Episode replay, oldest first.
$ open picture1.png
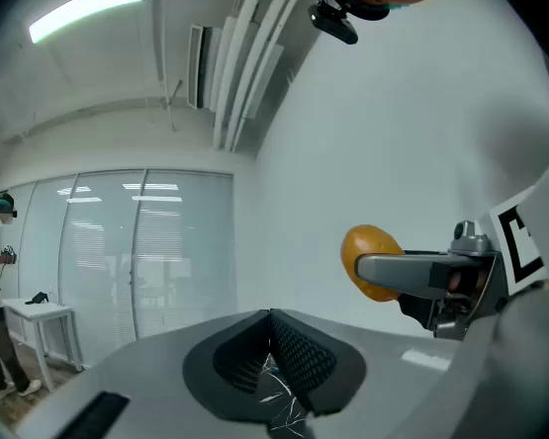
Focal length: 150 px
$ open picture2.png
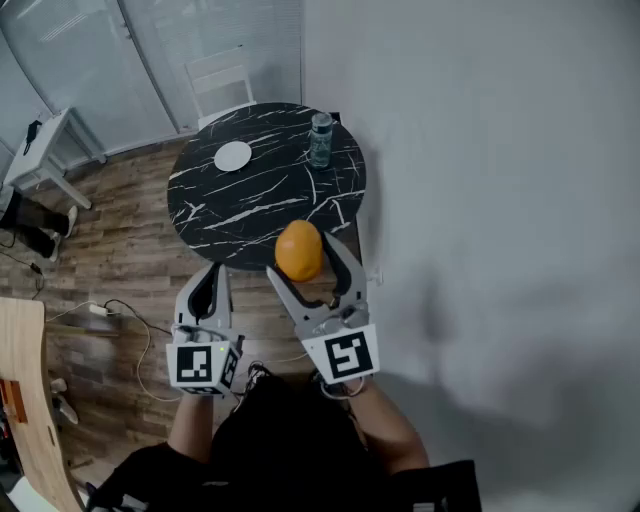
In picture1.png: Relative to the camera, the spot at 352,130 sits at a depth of 55 centimetres.
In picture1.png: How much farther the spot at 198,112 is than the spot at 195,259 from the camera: 58 centimetres.
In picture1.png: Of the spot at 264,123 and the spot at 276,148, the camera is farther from the spot at 264,123.
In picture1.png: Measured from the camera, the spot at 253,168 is 202 centimetres away.
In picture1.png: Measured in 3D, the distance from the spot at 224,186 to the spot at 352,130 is 157 centimetres.
